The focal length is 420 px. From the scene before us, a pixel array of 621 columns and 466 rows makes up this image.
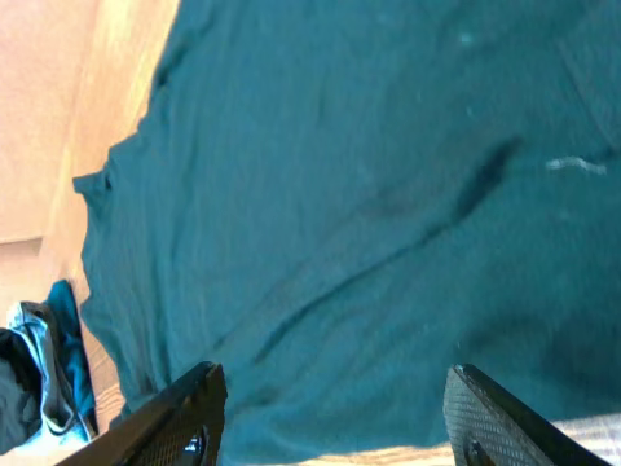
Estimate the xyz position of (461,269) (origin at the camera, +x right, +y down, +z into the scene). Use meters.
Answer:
(0.057, 0.014, 0.157)

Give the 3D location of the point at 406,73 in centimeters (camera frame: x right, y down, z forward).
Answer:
(3.9, -6.4, 16.6)

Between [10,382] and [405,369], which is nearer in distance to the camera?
[405,369]

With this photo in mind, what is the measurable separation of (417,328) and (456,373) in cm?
9.0

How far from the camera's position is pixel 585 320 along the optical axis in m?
0.125

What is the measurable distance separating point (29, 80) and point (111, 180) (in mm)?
190

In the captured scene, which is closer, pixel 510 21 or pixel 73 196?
pixel 510 21

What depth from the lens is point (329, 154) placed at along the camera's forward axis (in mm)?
207

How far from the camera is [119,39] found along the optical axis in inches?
16.89

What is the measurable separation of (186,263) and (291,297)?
14.3cm

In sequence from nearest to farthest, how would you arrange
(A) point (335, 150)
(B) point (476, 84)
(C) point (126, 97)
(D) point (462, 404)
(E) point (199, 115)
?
(D) point (462, 404) < (B) point (476, 84) < (A) point (335, 150) < (E) point (199, 115) < (C) point (126, 97)

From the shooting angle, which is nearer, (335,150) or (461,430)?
(461,430)

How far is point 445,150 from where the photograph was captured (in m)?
0.156

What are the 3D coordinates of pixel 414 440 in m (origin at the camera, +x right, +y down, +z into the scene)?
(0.046, 0.091, 0.182)

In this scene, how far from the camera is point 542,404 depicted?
0.137 m

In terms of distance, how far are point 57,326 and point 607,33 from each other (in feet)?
2.752

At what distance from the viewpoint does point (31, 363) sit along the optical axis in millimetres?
698

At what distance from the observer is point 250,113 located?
0.842ft

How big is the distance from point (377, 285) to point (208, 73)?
7.67 inches

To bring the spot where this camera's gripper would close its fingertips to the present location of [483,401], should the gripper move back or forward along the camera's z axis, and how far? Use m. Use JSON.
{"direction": "back", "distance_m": 0.023}

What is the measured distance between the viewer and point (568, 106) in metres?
0.122

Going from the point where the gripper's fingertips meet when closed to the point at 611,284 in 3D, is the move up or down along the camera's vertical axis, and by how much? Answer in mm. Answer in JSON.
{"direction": "up", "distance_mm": 19}

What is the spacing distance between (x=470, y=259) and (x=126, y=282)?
17.21 inches

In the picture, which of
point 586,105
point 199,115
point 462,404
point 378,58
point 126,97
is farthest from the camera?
point 126,97

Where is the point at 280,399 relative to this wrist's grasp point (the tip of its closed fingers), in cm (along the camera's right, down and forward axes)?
(-2.4, 6.9, 16.9)

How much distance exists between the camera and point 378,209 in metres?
0.186

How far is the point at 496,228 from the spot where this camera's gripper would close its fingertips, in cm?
8.5
